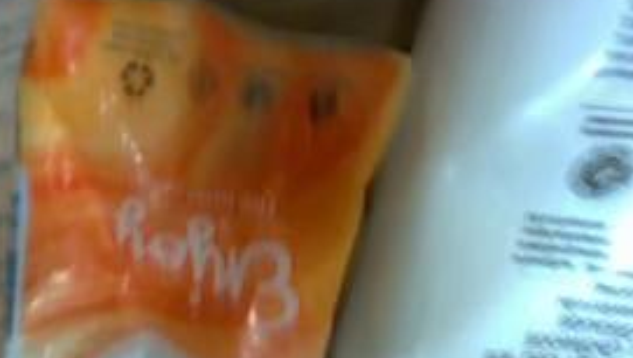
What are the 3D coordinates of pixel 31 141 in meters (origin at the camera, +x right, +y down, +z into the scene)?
(-0.041, -0.006, 0.106)

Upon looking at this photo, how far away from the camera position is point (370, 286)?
11.4 centimetres

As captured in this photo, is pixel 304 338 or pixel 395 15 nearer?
pixel 304 338

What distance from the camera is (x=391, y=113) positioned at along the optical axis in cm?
10.4

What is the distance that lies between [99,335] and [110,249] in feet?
0.048

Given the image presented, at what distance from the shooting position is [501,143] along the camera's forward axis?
10.4 cm

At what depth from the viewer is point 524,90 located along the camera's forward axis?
0.103 m

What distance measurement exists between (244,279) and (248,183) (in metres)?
0.014

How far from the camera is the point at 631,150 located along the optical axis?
107mm

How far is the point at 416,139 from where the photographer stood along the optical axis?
0.357 feet

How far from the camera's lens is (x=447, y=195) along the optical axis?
0.107 metres

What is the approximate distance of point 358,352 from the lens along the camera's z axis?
0.117 m

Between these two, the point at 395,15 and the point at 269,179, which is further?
the point at 395,15

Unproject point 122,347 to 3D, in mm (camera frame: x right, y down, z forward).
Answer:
(-30, 26, 113)

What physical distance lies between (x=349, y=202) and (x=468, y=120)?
18 millimetres

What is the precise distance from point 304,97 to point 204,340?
3.8cm

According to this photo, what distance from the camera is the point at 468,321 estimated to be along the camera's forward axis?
112 millimetres

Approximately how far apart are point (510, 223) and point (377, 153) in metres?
0.020

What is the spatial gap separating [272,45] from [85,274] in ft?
0.142

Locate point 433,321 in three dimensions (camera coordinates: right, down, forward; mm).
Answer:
(16, 20, 112)
